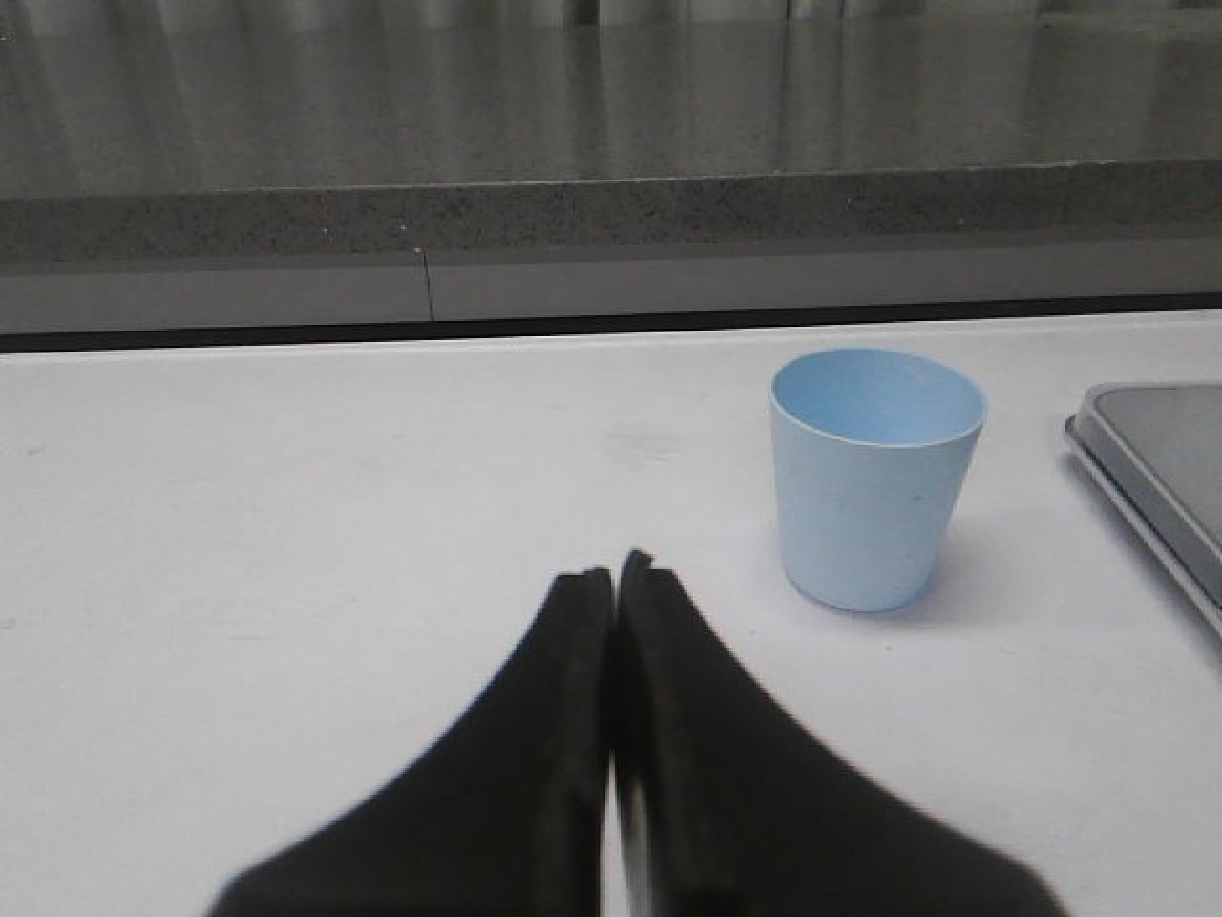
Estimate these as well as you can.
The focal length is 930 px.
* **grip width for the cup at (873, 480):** 6.6 cm
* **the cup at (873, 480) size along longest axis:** 10.4 cm
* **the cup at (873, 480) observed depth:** 32.2 cm
